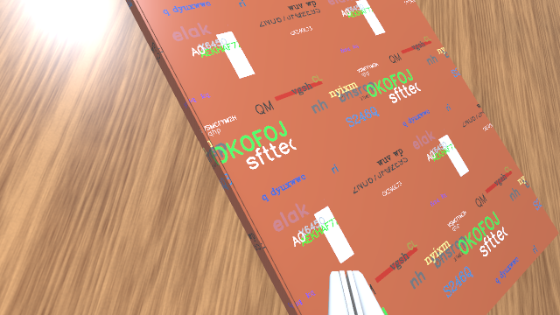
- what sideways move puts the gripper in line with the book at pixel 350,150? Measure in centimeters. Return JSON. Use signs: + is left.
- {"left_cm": -1.4}
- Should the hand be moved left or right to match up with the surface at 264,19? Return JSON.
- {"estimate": "left"}
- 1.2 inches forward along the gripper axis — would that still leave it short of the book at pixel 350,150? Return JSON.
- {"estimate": true}
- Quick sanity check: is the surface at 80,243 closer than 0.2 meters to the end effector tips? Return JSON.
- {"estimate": true}
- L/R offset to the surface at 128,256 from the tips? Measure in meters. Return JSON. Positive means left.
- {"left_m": 0.075}
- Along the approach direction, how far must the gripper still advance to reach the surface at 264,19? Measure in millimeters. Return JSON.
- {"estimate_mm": 101}
